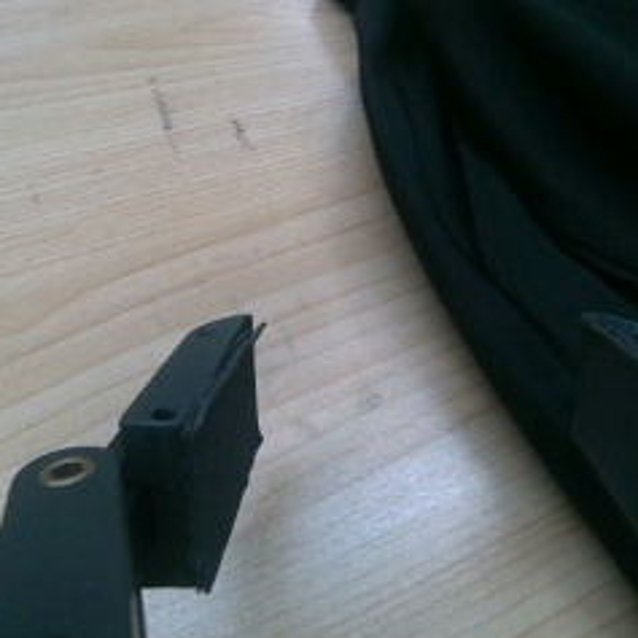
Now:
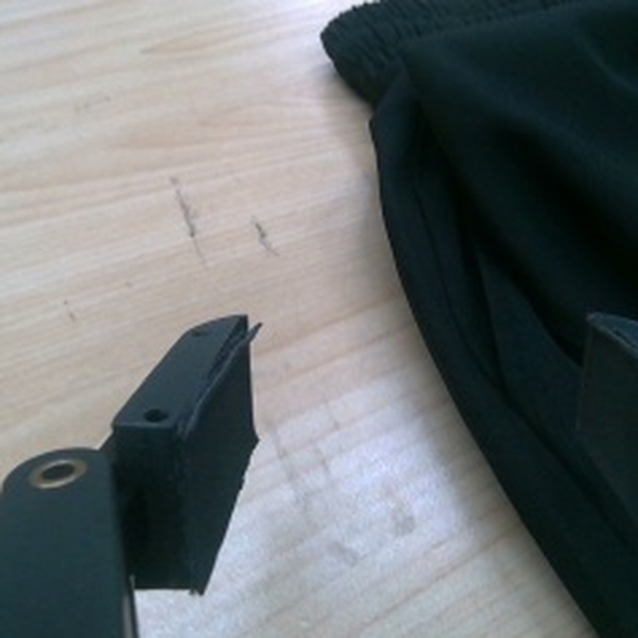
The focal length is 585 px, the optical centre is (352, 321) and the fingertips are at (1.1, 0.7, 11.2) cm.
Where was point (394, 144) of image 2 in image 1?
[376, 31]
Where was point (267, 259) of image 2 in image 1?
[243, 153]
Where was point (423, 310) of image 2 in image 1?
[408, 207]
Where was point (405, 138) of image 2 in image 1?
[388, 23]
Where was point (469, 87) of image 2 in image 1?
out of view
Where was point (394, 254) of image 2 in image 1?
[377, 156]
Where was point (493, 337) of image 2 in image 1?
[474, 220]
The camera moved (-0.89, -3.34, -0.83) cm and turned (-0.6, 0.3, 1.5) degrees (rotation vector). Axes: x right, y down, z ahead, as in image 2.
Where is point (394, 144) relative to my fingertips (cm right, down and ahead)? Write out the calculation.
Same point in image 1: (376, 31)
Lens distortion: small
Corrected for the turn = (376, 31) rotated by (0.6, -0.3, -1.5) degrees = (365, 23)
Disparity in y = 23 - 144 = -121 px
Pixels from centre = 23 - 321 = -298 px
Depth = (focal length · move down - pixels from centre · move ahead) / disparity = (585 · (-3.34) - (-298) · (-0.83)) / (-121) = (-1953.9 - 247.34) / (-121) = -2201.24 / (-121) = 18.2 cm
Right of the camera = (x - centre x) · depth / focal length = (394 - 352) · 18.2 / 585 = 1.3 cm
Down from the camera = (y - centre y) · depth / focal length = (144 - 321) · 18.2 / 585 = -5.5 cm
From the fingertips = (right, down, depth) - fingertips = (1.3, -5.5, 18.2) - (1.1, 0.7, 11.2) = (0.2, -6.2, 7.0) cm
Between the fingers? no
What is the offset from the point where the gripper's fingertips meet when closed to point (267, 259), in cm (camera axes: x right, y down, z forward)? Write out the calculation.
Same point in image 1: (243, 153)
Lens distortion: small
Corrected for the turn = (243, 153) rotated by (0.6, -0.3, -1.5) degrees = (235, 149)
Disparity in y = 149 - 259 = -110 px
Pixels from centre = 149 - 321 = -172 px
Depth = (focal length · move down - pixels from centre · move ahead) / disparity = (585 · (-3.34) - (-172) · (-0.83)) / (-110) = (-1953.9 - 142.76) / (-110) = -2096.66 / (-110) = 19.1 cm
Right of the camera = (x - centre x) · depth / focal length = (267 - 352) · 19.1 / 585 = -2.8 cm
Down from the camera = (y - centre y) · depth / focal length = (259 - 321) · 19.1 / 585 = -2.0 cm
From the fingertips = (right, down, depth) - fingertips = (-2.8, -2.0, 19.1) - (1.1, 0.7, 11.2) = (-3.9, -2.7, 7.9) cm
Between the fingers? no
